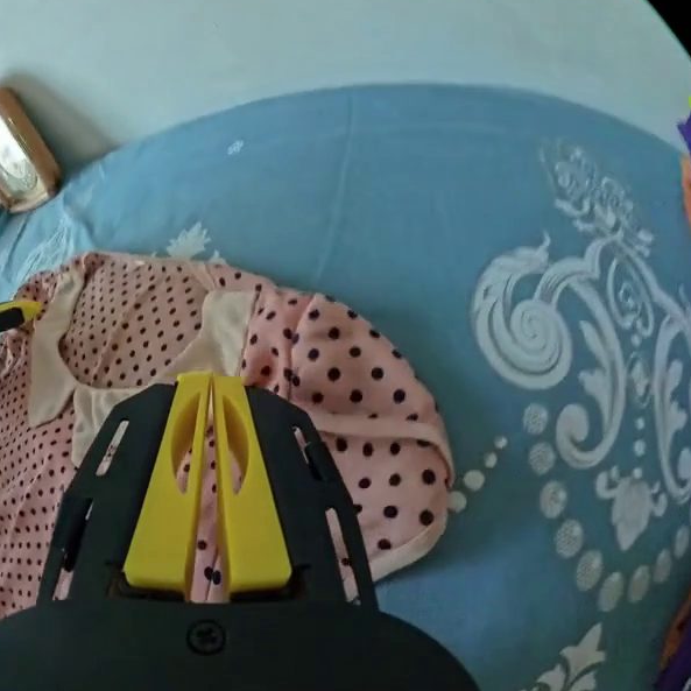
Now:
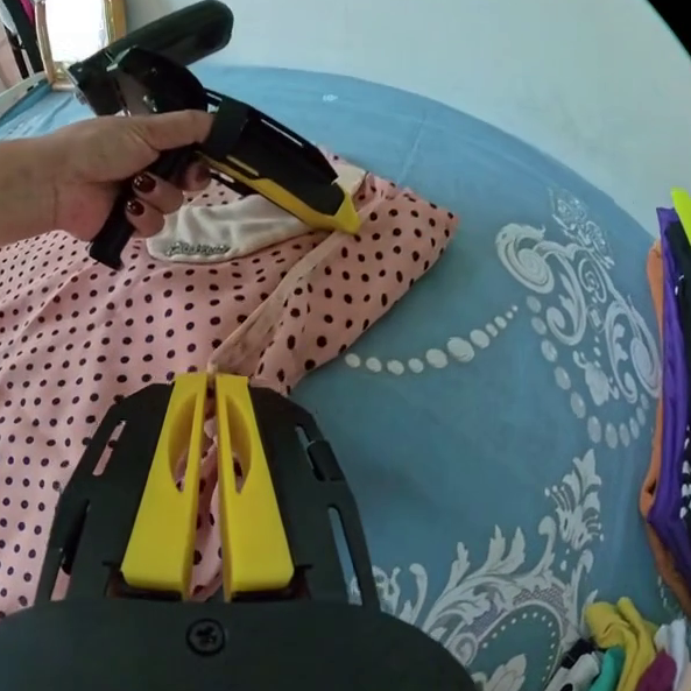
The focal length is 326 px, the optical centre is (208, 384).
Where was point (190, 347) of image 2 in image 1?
hidden
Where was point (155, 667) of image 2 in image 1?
on the gripper
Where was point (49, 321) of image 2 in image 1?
[25, 527]
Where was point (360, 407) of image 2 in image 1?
hidden
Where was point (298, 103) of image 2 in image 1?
[206, 171]
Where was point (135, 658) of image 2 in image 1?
on the gripper
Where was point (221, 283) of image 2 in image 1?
hidden
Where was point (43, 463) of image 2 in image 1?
hidden
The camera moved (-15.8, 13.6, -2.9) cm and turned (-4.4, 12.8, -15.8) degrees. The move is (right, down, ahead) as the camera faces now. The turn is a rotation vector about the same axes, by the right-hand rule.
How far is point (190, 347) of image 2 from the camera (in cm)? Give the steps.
Same point in image 1: hidden, so can't triangulate
Depth ≈ 25.3 cm
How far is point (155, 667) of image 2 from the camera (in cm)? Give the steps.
Same point in image 1: it moves with the camera, so can't triangulate
Depth ≈ 4.0 cm
